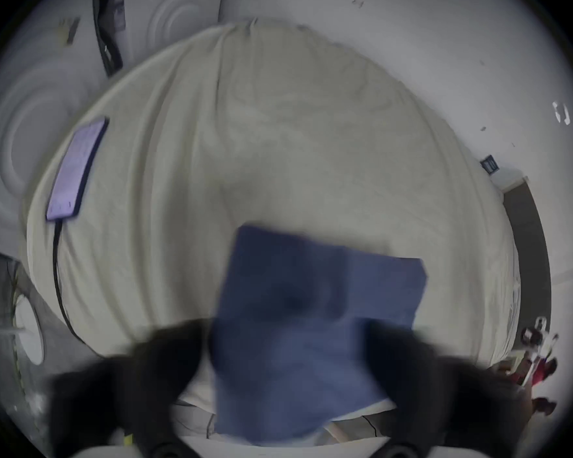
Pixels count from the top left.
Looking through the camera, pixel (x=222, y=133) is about 8.2 inches away.
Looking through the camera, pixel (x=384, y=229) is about 9.2 inches away.
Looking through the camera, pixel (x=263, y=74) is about 10.7 inches away.
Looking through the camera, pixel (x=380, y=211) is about 9.4 inches away.
